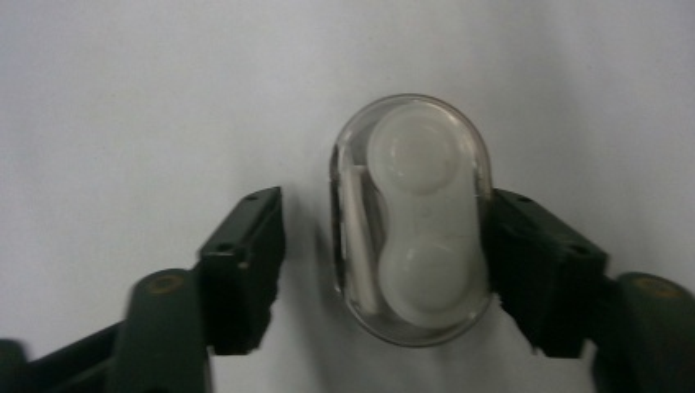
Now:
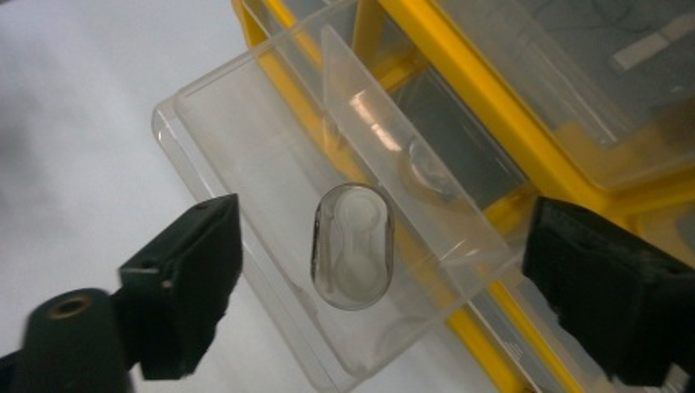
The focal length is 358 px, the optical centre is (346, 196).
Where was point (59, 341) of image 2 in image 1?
on the gripper
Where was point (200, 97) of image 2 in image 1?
out of view
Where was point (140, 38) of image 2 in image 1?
out of view
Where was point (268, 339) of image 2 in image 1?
[476, 53]
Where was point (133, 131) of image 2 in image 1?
out of view
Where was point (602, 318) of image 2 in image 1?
on the gripper
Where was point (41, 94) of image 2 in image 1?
out of view
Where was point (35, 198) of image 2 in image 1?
out of view
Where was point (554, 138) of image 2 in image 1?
out of view
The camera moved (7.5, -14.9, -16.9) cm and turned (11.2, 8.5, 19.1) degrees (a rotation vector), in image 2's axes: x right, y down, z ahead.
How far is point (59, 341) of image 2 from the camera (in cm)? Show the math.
Match in image 1: it moves with the camera, so can't triangulate
Depth ≈ 5.2 cm
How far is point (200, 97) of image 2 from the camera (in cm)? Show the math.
Match in image 1: out of view, so can't triangulate
Depth ≈ 13.4 cm
